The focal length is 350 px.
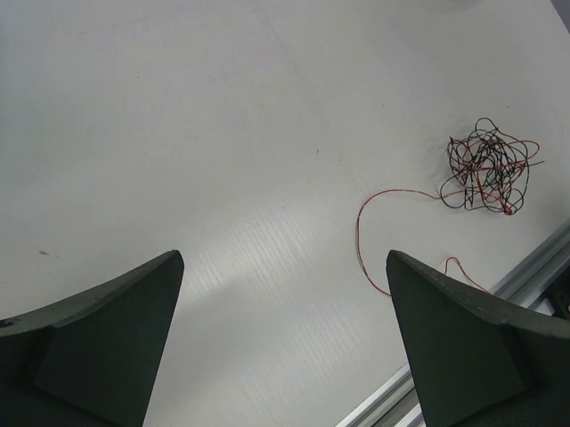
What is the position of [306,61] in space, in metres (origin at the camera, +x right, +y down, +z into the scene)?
(0.036, -0.188, 0.397)

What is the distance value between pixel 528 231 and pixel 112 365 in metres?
0.524

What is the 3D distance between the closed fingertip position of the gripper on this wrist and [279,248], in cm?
19.9

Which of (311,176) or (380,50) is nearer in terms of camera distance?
(311,176)

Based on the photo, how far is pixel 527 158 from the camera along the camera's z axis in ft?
1.528

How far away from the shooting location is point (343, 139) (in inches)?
15.39

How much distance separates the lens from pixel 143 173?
0.324 metres

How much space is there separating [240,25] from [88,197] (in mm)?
248

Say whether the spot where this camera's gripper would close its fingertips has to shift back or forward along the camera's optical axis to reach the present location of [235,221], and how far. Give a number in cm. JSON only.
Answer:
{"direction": "forward", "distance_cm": 19.1}

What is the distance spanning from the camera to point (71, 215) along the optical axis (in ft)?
0.989

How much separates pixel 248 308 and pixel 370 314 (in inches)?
5.17

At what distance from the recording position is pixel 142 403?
0.363ft

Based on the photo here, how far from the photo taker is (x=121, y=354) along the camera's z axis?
0.097 meters

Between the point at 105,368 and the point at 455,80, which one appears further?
the point at 455,80

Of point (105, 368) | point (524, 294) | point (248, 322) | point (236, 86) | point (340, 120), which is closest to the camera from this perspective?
point (105, 368)

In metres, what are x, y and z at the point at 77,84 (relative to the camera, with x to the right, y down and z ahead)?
(-0.186, -0.131, 0.322)

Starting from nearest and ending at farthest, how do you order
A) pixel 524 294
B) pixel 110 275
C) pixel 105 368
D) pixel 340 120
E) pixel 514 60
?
pixel 105 368
pixel 110 275
pixel 340 120
pixel 524 294
pixel 514 60

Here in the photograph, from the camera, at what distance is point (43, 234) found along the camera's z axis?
29.3cm

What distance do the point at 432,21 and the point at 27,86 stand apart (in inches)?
19.49

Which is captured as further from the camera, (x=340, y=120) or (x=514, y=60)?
(x=514, y=60)

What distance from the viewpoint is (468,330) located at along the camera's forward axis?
0.266 ft

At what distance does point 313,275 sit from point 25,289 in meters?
0.252

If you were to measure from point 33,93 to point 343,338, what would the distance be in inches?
14.70

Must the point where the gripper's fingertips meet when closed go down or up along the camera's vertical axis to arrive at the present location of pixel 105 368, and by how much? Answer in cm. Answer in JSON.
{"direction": "down", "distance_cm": 2.0}

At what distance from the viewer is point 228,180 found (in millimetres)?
345

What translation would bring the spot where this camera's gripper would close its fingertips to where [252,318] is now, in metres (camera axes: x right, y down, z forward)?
(-0.021, 0.074, 0.180)

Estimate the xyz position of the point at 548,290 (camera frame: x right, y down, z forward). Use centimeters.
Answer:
(35.9, 8.7, 43.9)
